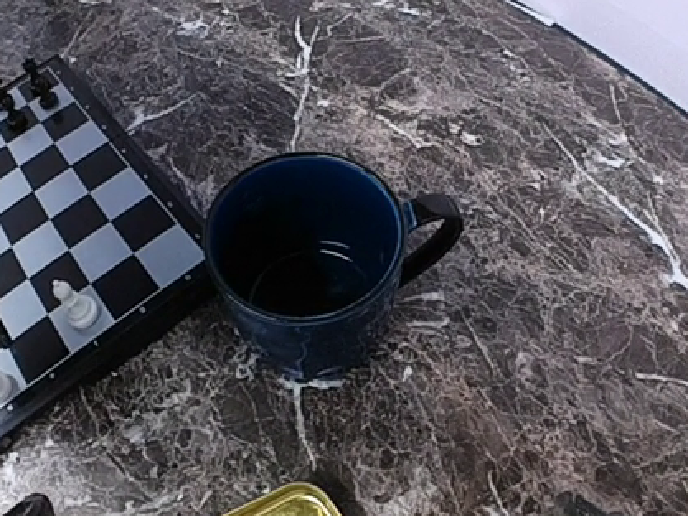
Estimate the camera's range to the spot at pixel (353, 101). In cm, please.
40.4

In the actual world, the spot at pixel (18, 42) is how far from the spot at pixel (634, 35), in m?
0.579

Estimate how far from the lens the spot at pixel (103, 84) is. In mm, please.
424

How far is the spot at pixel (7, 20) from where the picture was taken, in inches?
19.3

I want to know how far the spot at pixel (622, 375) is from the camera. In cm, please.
29.4

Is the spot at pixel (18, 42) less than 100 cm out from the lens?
Yep

